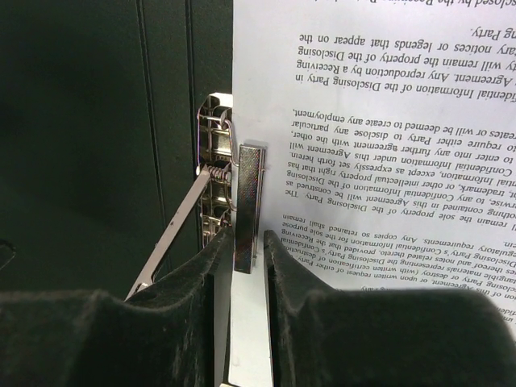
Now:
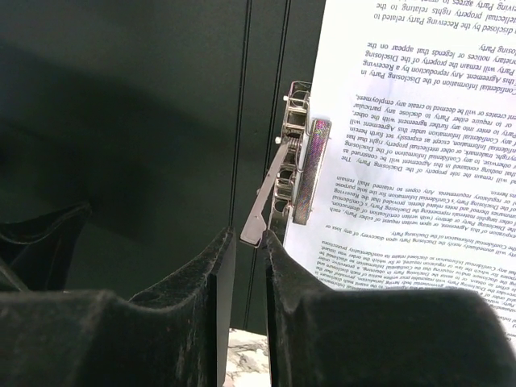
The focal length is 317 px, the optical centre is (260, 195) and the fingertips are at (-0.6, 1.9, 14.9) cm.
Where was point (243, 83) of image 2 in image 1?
[152, 96]
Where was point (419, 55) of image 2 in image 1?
[375, 49]
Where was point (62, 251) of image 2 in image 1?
out of view
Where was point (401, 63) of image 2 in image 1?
[350, 62]
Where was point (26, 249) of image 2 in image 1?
out of view
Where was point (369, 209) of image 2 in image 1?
[328, 257]
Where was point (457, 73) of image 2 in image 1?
[439, 74]
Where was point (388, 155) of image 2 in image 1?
[344, 190]
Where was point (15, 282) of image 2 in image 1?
out of view
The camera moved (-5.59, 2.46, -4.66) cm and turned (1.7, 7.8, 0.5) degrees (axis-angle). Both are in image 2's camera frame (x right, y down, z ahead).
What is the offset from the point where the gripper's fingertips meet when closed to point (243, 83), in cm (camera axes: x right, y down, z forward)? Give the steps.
Match in image 1: (152, 96)
Lens distortion: small
Corrected for the turn = (152, 96) rotated by (-1.7, -7.8, -0.5) degrees = (102, 102)
Parallax in x = 102 - 243 = -141 px
Pixels from centre = 102 - 260 = -158 px
Depth = (focal length * move right - pixels from centre * move ahead) / parallax = (317 * (-5.59) - (-158) * (-4.66)) / (-141) = (-1772.03 - 736.28) / (-141) = -2508.31 / (-141) = 17.8 cm
Right of the camera = (x - centre x) * depth / focal length = (243 - 260) * 17.8 / 317 = -1.0 cm
Down from the camera = (y - centre y) * depth / focal length = (83 - 195) * 17.8 / 317 = -6.3 cm
From the fingertips = (right, down, depth) - fingertips = (-1.0, -6.3, 17.8) - (-0.6, 1.9, 14.9) = (-0.4, -8.2, 2.9) cm
Between the fingers? no
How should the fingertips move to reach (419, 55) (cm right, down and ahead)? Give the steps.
Match in image 1: (375, 49)
Lens distortion: small
Corrected for the turn = (375, 49) rotated by (-1.7, -7.8, -0.5) degrees = (326, 65)
Parallax in x = 326 - 419 = -93 px
Pixels from centre = 326 - 260 = 66 px
Depth = (focal length * move right - pixels from centre * move ahead) / parallax = (317 * (-5.59) - 66 * (-4.66)) / (-93) = (-1772.03 - (-307.56)) / (-93) = -1464.47 / (-93) = 15.7 cm
Right of the camera ~ 8.0 cm
Down from the camera ~ -7.1 cm
From the fingertips = (right, down, depth) - fingertips = (8.0, -7.1, 15.7) - (-0.6, 1.9, 14.9) = (8.6, -9.0, 0.8) cm
Between the fingers? no
